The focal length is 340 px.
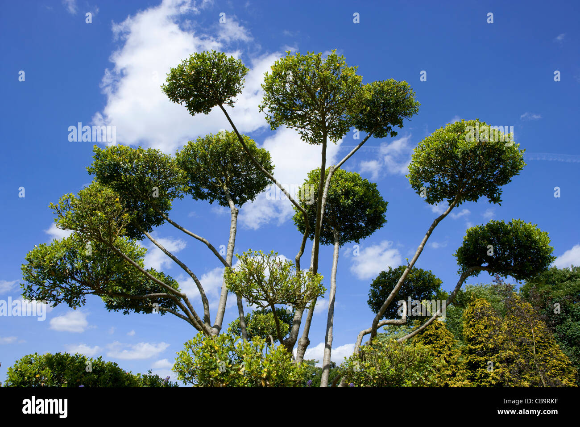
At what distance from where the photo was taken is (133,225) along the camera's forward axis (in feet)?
53.8

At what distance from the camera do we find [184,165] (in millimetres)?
18344

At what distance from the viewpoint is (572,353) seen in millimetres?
27438

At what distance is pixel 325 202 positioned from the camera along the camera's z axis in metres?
17.2

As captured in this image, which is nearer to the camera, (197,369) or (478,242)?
(197,369)

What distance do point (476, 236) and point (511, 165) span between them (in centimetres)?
375

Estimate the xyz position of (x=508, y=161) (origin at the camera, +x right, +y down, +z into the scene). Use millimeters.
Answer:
(9092, -2145, 14062)

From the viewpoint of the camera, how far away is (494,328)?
21625mm

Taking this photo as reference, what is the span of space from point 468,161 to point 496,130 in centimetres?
159

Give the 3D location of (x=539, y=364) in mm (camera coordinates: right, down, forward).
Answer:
(15080, 9097, 20406)

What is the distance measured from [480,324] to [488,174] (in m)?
12.4

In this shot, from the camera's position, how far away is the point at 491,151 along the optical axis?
1391 centimetres

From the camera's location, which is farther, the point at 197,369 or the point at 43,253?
the point at 43,253

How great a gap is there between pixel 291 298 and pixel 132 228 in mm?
9949

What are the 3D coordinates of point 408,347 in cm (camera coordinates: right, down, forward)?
(366, 415, 1045)

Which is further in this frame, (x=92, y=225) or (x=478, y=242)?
(x=478, y=242)

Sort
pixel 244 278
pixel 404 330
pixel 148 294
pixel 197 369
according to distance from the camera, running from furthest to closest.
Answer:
pixel 404 330 > pixel 148 294 > pixel 244 278 > pixel 197 369

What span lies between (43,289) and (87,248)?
2298 mm

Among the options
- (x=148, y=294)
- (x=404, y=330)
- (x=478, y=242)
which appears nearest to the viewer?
(x=148, y=294)

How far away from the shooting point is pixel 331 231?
60.0ft

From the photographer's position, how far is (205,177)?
1847cm

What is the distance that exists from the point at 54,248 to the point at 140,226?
14.8ft
